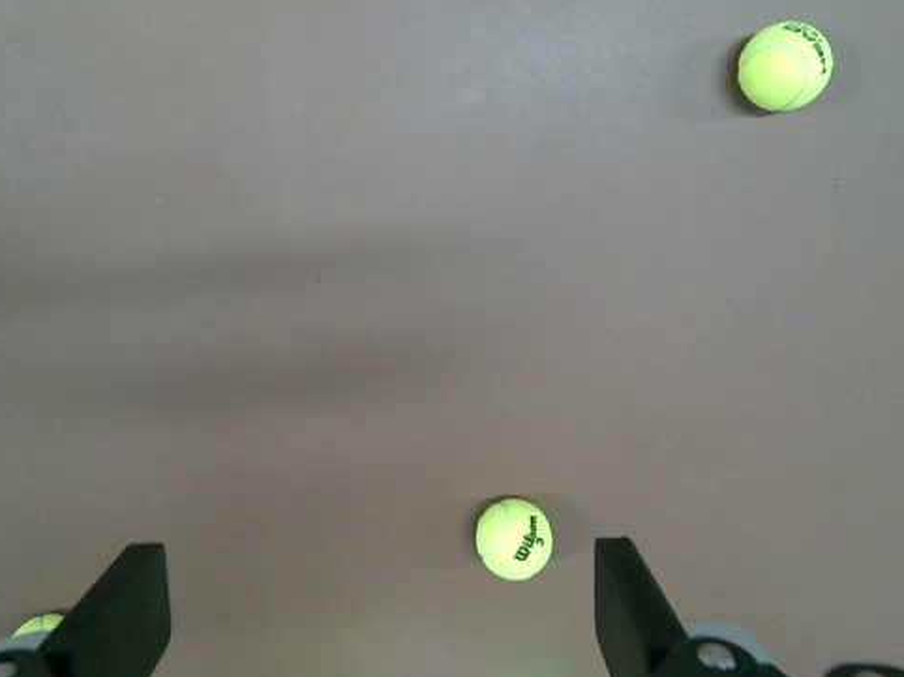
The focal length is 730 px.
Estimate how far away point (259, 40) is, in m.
0.60
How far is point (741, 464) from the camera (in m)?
0.67
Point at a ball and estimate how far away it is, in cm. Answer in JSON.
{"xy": [786, 62], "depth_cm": 54.2}
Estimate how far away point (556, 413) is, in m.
0.66
